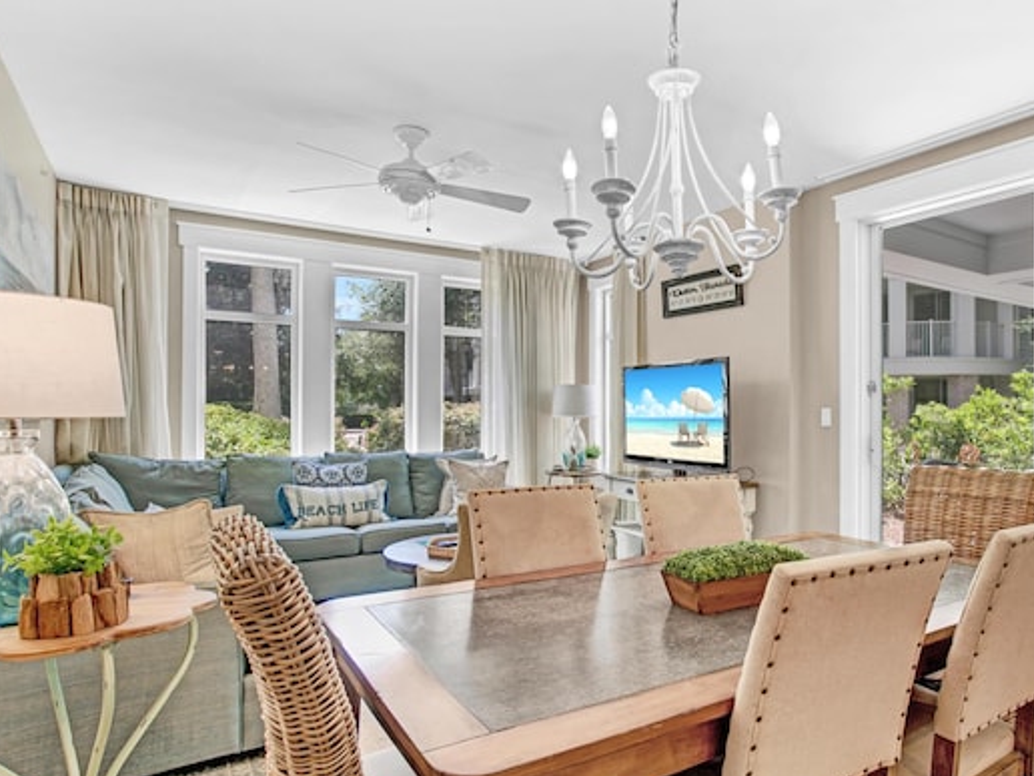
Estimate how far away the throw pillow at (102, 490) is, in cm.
347.7
